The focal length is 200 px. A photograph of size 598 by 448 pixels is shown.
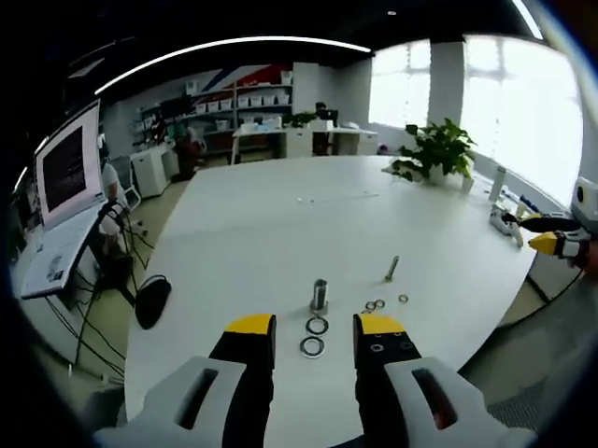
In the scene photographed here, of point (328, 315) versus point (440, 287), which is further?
point (440, 287)

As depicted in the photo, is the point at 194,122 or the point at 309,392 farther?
the point at 194,122

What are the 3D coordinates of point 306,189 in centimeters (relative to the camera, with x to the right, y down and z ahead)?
(-1.8, -14.6, 72.6)

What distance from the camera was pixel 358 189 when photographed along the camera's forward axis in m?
0.731

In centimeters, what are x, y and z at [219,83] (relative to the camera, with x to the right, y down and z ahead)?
(-246.8, -385.4, 378.2)

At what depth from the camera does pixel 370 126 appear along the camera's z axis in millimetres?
3773

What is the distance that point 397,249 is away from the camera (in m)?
0.437

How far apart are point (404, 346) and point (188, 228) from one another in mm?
582

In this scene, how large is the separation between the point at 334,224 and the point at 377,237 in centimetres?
11.9

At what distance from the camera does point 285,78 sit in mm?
4099

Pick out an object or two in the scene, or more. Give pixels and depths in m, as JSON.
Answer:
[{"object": "stout upright stud", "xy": [320, 295], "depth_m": 0.274}, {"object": "white table", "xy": [280, 224], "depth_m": 0.517}, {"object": "thin bolt", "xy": [391, 269], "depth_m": 0.342}]

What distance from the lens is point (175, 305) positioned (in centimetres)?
28.0

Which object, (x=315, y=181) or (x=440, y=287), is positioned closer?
(x=440, y=287)

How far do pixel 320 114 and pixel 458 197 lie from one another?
340.1 centimetres

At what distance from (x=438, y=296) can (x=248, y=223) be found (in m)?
0.490

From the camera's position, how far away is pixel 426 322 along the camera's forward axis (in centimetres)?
27.1

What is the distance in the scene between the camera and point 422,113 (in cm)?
235.8

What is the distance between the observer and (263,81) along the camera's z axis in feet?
13.486
